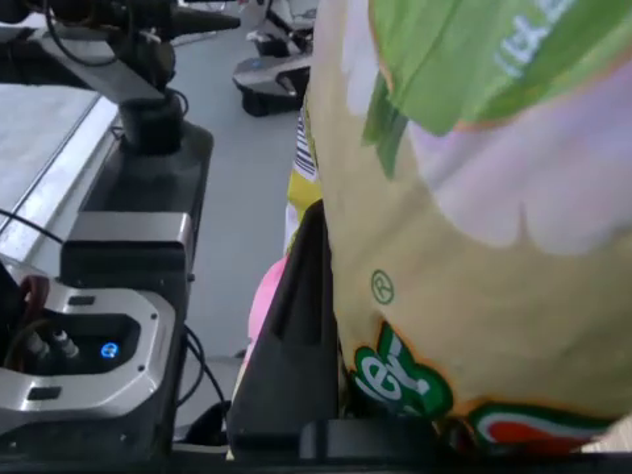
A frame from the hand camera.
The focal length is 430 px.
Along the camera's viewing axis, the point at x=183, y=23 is 19.9 inches out.
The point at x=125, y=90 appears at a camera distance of 21.0 inches.
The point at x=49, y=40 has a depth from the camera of 19.3 inches.
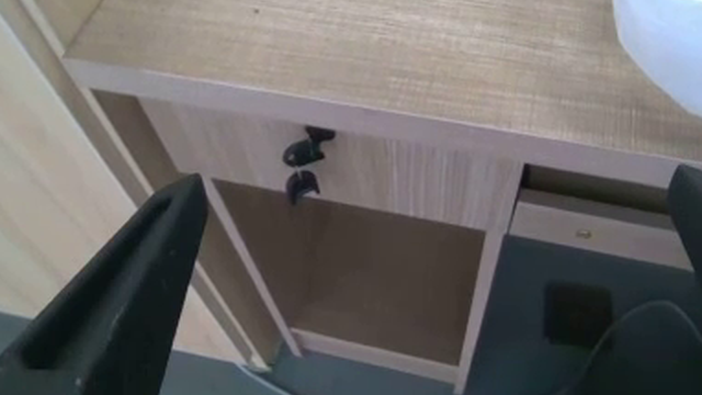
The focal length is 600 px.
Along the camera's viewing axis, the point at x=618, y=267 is 37.9 inches out.
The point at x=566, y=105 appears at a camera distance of 13.1 inches.
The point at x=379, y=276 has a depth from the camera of 33.7 inches.
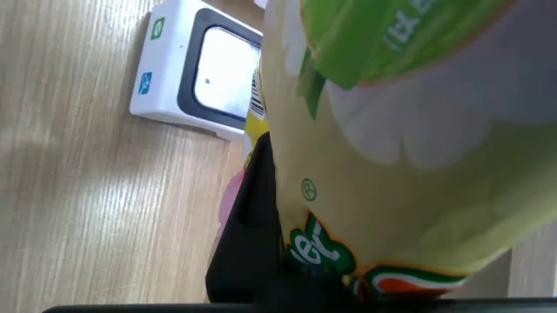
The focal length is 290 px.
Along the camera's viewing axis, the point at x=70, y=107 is 7.6 inches out.
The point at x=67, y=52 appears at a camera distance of 7.4 inches.
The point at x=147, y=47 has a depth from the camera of 8.3 inches.
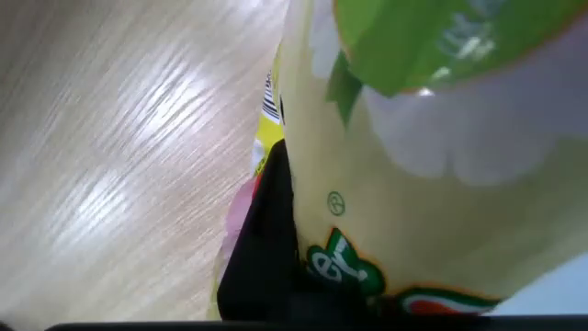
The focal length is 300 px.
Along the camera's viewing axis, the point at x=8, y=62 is 7.2 inches out.
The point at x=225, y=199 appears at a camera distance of 7.6 inches.
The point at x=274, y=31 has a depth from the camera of 6.0 inches.
